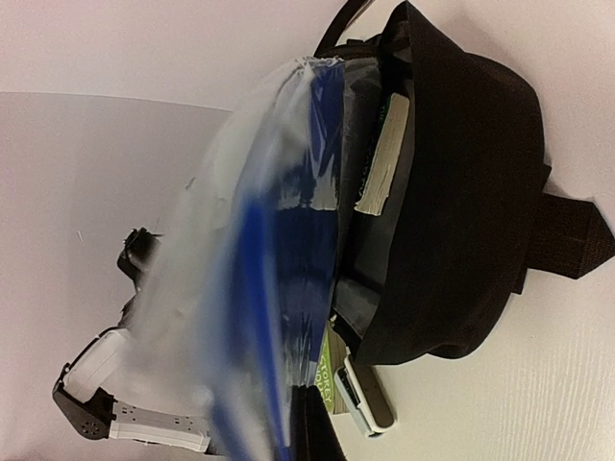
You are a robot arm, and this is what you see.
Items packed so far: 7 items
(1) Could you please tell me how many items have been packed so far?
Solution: So far, 7 items have been packed.
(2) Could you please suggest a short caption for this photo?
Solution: A dark bag with a book inside, beside a blurry blue and clear plastic package on a pale surface.
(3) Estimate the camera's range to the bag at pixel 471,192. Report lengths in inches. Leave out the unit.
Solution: 6.6
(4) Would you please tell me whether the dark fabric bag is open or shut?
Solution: The dark fabric bag is open.
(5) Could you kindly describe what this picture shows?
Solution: The picture shows a dark fabric bag lying on a pale surface with a book inside it, a blurry clear and blue plastic package in front, and part of a white and black mechanical device at the lower left.
